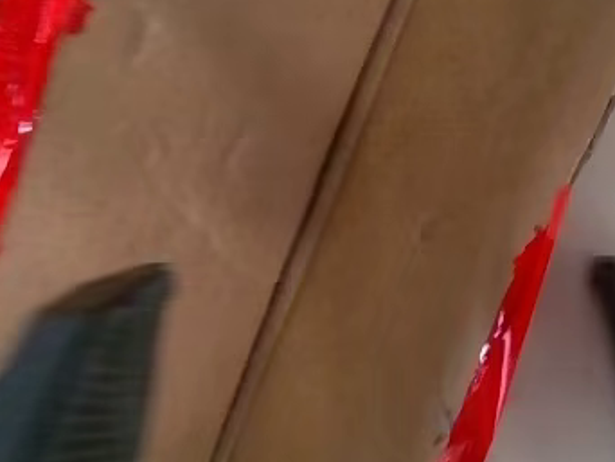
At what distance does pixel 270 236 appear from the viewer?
0.476ft

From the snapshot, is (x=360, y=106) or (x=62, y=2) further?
(x=360, y=106)

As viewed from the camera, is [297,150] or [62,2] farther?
[297,150]

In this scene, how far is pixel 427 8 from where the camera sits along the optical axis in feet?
0.446

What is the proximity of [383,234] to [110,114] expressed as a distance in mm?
53

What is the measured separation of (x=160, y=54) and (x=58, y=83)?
0.057ft

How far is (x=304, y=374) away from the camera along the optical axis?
143 millimetres

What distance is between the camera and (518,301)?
89 millimetres

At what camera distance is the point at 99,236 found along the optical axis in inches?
4.54

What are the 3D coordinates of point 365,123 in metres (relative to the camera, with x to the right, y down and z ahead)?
(0.012, -0.022, 0.143)

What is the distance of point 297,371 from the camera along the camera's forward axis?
145 millimetres

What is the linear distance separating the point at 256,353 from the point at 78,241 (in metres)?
0.055

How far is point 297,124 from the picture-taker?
0.140 m

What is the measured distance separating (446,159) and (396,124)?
1.8cm

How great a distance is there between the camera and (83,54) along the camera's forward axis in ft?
0.335

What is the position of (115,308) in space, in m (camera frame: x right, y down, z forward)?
(-0.021, 0.009, 0.081)

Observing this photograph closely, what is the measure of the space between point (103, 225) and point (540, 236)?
6.7 cm

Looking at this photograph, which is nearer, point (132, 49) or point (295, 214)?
point (132, 49)

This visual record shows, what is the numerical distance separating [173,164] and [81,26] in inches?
1.15

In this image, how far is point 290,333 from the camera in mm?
150

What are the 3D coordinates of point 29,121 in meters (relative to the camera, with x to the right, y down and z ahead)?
(-0.039, -0.015, 0.101)
